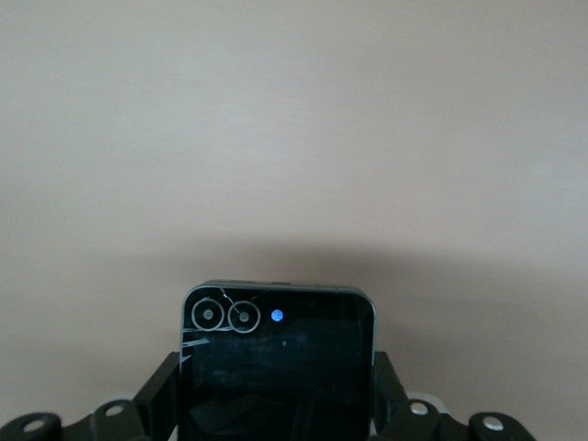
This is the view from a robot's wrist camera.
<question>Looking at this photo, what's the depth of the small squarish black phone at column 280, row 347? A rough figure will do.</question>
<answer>approximately 0.14 meters</answer>
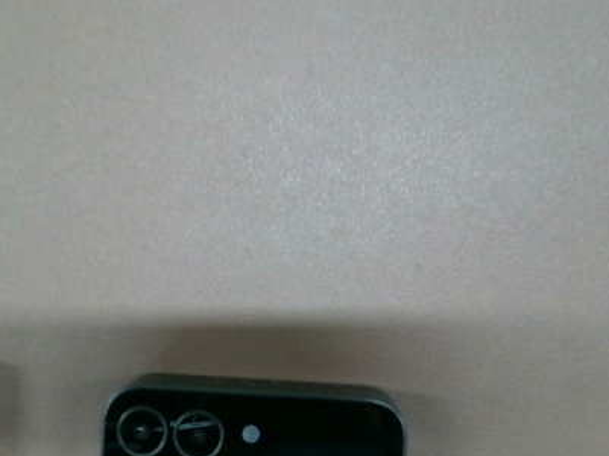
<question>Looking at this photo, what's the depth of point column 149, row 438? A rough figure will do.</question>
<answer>approximately 0.14 meters</answer>
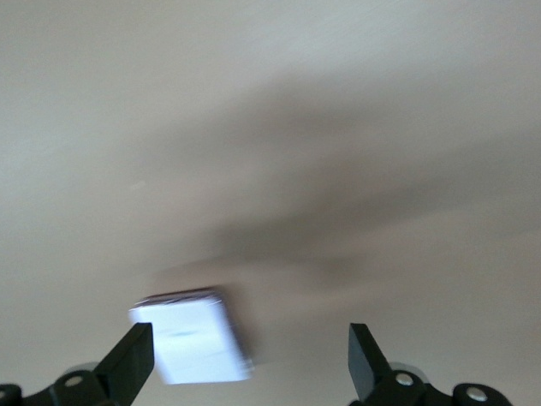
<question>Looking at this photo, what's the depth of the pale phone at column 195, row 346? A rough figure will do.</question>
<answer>approximately 0.27 meters</answer>
